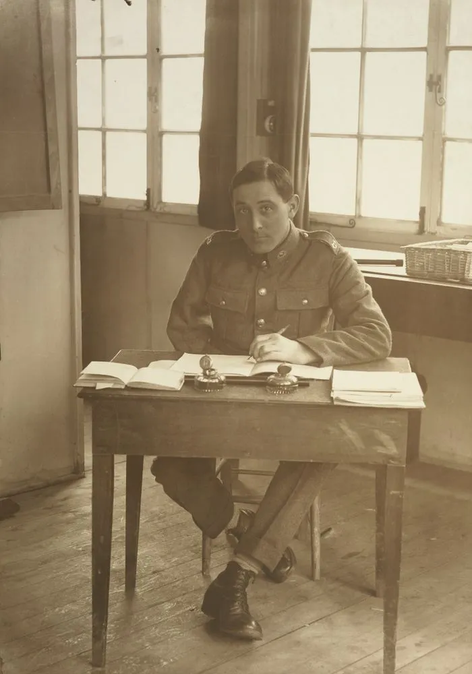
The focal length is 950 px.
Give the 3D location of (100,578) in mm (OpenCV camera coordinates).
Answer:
(-365, 652, 2553)

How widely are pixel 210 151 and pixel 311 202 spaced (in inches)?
22.0

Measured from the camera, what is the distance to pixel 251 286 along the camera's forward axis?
10.1 feet

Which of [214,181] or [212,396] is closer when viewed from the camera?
[212,396]

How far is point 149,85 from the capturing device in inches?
202

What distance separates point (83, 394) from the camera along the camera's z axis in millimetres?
2432

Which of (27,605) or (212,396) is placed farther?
(27,605)

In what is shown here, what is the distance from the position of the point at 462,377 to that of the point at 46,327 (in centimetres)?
183

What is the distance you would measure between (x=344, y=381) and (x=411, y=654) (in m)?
0.83

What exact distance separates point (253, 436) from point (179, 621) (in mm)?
768

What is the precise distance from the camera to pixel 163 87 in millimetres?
5102

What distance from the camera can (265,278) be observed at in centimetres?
308

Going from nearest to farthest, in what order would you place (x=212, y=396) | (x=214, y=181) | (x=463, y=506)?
(x=212, y=396) < (x=463, y=506) < (x=214, y=181)

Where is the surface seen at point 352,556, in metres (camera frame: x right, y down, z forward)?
(0.41, 0.78, 3.37)

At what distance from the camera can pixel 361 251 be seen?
4.28 meters

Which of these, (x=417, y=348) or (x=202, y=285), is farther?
(x=417, y=348)

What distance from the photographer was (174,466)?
9.11ft

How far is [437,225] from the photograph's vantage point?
4246 millimetres

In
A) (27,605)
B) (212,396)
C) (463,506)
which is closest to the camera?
(212,396)

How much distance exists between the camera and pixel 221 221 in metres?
4.59

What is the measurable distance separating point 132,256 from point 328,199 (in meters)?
1.30

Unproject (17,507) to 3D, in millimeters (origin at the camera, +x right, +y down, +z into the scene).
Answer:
(-877, 685, 3791)

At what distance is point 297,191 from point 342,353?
5.39 ft
